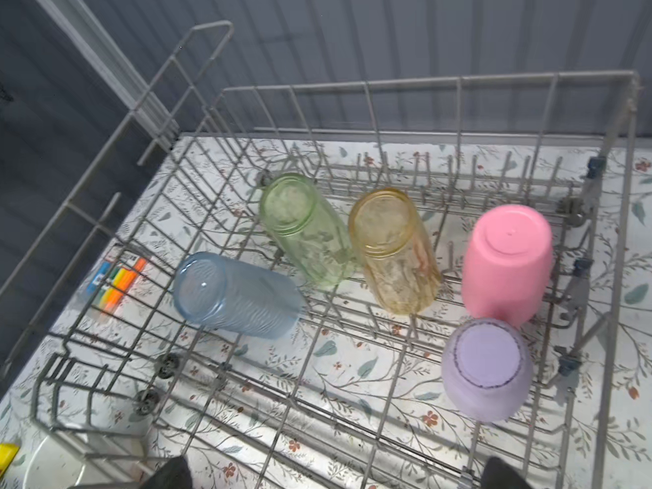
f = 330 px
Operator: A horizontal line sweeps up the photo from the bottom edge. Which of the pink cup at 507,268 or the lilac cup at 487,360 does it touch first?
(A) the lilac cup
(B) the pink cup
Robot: (A) the lilac cup
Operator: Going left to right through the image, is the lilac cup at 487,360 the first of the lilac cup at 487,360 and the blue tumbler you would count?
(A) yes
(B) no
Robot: (B) no
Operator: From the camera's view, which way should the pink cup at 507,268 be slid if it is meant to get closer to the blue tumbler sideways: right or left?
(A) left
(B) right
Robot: (A) left
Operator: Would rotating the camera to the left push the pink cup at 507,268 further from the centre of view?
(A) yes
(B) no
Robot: (A) yes
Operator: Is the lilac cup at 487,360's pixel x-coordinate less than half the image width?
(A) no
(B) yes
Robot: (A) no
